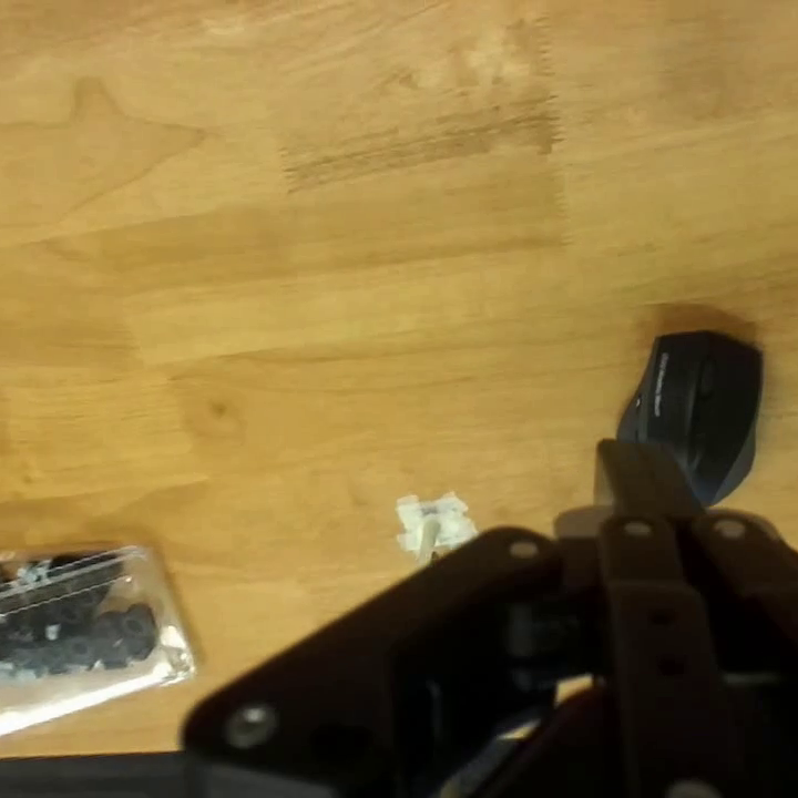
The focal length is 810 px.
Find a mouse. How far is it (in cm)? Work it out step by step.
Position in the image: (706, 388)
Edge pixels: (638, 385), (755, 436)
Apparent span = √((755 − 638)² + (436 − 385)²) = 128 px
Physical span ≈ 6.2 cm
Distance = focal length × physical span / apparent span = 810 × 6.2 / 128 = 39.2 cm
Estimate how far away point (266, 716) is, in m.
0.09
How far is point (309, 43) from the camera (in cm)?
37.1
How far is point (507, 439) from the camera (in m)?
0.45
